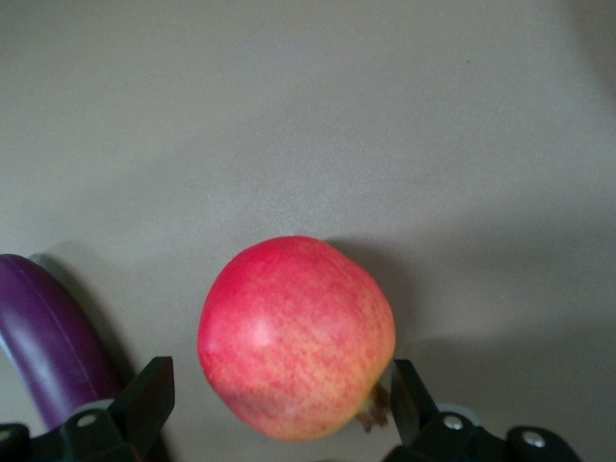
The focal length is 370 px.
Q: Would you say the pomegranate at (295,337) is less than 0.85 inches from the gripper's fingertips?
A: No
